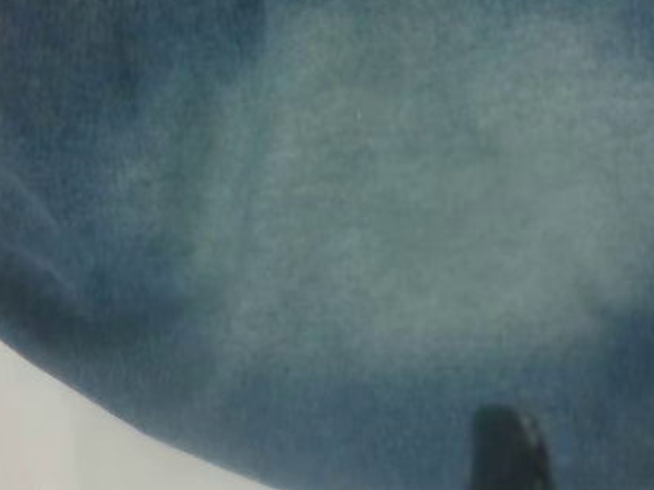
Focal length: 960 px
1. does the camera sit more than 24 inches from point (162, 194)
No.
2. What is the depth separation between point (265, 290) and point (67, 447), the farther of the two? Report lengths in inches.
Around 2.7 inches.
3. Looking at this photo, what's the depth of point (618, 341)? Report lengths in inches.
Around 8.6 inches.
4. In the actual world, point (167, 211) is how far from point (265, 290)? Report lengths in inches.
Around 1.3 inches.
